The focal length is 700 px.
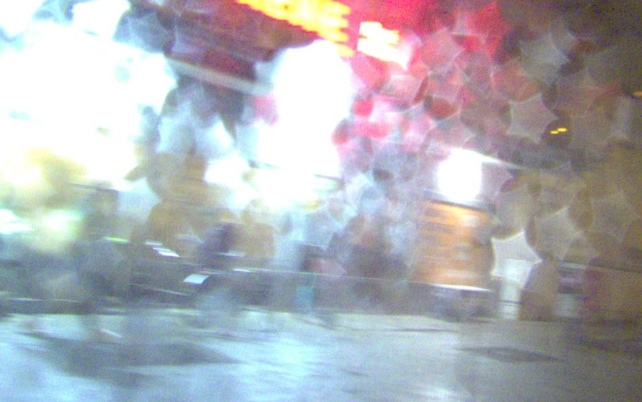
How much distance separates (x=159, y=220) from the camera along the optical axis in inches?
417

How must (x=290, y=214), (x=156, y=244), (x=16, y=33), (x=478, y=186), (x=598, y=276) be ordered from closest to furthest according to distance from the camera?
(x=16, y=33) → (x=156, y=244) → (x=290, y=214) → (x=478, y=186) → (x=598, y=276)

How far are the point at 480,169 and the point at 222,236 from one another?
26.5 feet

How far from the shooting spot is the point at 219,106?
36.8ft

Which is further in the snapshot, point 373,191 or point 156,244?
point 373,191

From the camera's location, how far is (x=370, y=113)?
11.1 metres

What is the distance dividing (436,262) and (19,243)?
9113mm

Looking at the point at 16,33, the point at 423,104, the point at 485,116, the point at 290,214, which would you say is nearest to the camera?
the point at 16,33

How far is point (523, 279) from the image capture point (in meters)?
17.0

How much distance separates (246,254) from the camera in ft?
38.4

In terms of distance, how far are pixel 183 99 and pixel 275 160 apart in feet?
6.53

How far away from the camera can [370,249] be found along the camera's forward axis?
13762 millimetres

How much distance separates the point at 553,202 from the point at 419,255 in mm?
5683

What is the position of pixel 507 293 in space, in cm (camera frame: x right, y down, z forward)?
(456, 218, 1712)

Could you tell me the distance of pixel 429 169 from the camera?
584 inches

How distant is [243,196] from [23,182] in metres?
3.71

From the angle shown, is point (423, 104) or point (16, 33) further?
point (423, 104)

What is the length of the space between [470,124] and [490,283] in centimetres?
415

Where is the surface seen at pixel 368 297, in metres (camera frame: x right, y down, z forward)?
(0.95, 1.84, 13.84)

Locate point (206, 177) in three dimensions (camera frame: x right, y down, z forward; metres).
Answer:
(-1.81, -0.35, 11.12)

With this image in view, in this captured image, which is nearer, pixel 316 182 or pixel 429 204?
pixel 316 182

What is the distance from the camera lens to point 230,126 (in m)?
11.4

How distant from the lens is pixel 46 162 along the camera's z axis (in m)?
9.41
